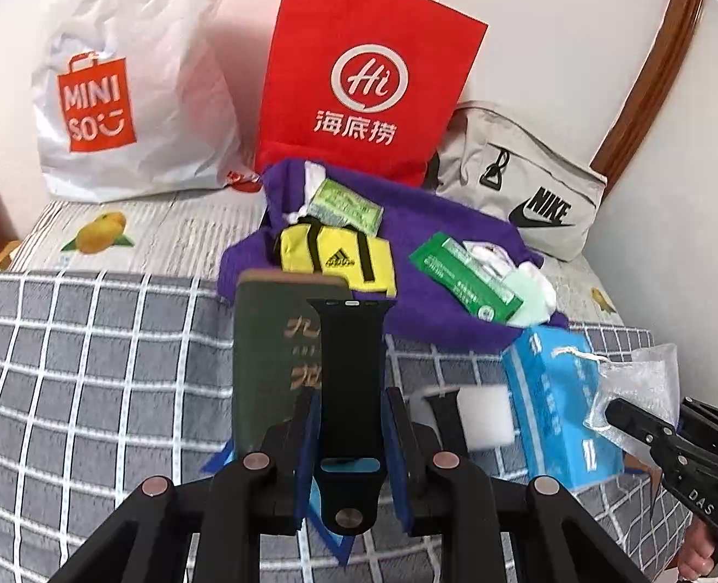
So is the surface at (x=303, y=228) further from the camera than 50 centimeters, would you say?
No.
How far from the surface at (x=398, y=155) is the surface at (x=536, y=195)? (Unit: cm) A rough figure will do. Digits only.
22
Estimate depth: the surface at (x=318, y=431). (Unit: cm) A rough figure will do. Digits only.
10
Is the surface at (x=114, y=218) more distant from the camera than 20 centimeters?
Yes.
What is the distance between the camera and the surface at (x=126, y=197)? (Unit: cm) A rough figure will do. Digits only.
30
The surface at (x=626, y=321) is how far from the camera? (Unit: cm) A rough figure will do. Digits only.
57
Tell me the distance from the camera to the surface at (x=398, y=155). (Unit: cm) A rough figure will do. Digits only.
40
